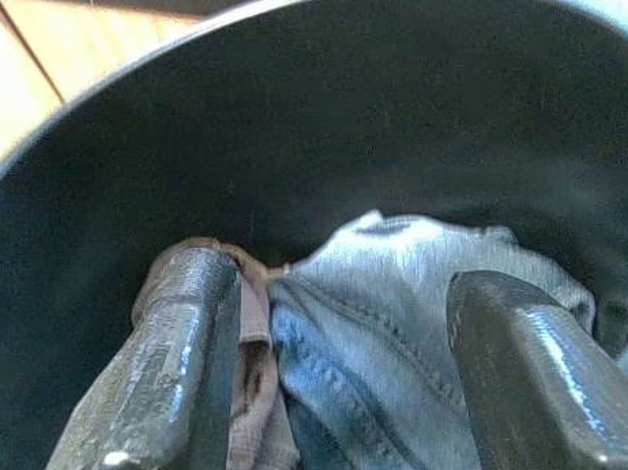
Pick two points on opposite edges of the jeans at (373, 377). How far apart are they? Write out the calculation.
Physical size: about 18.3 cm
Endpoints: (304, 465), (492, 228)
Apparent size = sqrt((492 - 304)^2 + (465 - 228)^2) = 303 px
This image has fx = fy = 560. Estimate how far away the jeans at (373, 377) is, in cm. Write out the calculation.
Depth = focal length * physical size / apparent size = 560 * 18.3 / 303 = 33.8 cm
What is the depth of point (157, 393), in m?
0.061
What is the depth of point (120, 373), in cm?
6.5
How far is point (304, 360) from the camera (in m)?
0.314
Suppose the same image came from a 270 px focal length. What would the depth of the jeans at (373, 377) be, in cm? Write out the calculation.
Depth = focal length * physical size / apparent size = 270 * 18.3 / 303 = 16.3 cm
